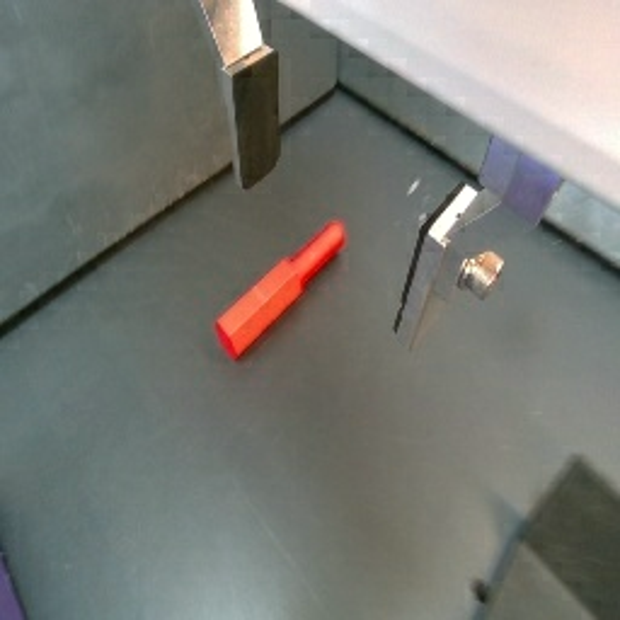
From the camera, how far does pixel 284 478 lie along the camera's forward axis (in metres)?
0.199

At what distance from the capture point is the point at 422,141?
337 millimetres

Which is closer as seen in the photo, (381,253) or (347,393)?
(347,393)

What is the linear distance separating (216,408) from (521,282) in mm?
216

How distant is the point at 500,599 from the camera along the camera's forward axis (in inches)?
6.59

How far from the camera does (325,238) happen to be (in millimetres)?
258

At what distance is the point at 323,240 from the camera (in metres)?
0.257

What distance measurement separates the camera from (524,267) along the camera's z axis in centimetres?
27.0

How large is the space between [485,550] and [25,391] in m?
0.261

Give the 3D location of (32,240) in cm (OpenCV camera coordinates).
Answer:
(-17.4, -3.5, 24.2)

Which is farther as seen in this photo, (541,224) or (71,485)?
(541,224)

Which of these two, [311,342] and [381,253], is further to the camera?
[381,253]

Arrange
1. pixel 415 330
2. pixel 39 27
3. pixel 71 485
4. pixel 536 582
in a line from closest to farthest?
pixel 415 330 → pixel 536 582 → pixel 71 485 → pixel 39 27

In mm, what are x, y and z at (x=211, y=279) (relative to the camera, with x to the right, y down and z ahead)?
(-63, -17, 262)

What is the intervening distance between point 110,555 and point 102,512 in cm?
1.7

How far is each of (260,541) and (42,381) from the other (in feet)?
0.495

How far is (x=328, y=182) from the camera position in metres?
0.312

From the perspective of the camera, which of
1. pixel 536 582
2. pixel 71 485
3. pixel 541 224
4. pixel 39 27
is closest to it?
pixel 536 582

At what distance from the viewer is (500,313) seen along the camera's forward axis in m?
0.251

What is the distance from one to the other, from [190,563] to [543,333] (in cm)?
23.3

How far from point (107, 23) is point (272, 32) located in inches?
5.20

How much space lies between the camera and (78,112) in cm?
25.3

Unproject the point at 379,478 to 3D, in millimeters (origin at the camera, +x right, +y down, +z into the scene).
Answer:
(40, 65, 199)
